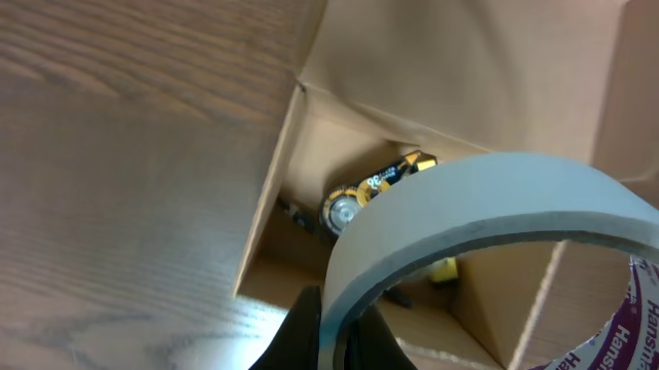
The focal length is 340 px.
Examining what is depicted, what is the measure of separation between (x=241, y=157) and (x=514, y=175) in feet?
0.81

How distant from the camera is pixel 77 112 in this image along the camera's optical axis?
274 mm

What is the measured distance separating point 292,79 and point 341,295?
0.24m

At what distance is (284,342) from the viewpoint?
63 millimetres

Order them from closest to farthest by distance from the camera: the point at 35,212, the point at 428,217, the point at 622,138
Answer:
the point at 428,217
the point at 622,138
the point at 35,212

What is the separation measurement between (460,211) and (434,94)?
0.15 metres

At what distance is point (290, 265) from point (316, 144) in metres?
0.11

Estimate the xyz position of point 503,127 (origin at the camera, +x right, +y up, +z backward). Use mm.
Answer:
(102, 35, -200)

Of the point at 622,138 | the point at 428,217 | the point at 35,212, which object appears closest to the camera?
the point at 428,217

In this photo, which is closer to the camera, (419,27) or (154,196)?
(419,27)

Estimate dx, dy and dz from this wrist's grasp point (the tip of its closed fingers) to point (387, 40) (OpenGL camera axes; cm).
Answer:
(3.3, 11.9, -10.0)

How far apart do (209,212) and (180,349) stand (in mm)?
129

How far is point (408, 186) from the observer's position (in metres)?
0.08

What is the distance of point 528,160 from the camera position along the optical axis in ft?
0.25

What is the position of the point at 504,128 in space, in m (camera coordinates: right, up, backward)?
(0.103, 0.034, -0.200)

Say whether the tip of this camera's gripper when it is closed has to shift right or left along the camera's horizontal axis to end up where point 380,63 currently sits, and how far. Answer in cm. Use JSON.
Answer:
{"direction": "right", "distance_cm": 2.9}

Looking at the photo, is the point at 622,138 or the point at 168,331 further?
the point at 168,331

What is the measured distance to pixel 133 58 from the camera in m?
0.27

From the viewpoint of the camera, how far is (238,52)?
0.914 ft

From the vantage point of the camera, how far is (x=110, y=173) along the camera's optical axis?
280 millimetres

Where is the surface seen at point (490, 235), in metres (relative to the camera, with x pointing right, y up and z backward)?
(0.029, -0.009, -0.062)

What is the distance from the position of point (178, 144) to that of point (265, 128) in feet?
0.24

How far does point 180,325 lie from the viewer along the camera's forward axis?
29.6 cm

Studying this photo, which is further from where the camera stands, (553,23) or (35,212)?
(35,212)

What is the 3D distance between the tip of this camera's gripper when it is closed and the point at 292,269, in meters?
0.20

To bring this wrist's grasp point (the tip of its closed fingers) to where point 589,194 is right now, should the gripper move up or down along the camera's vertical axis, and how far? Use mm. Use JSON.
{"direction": "up", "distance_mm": 32}

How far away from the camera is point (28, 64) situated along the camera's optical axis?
26.8 cm
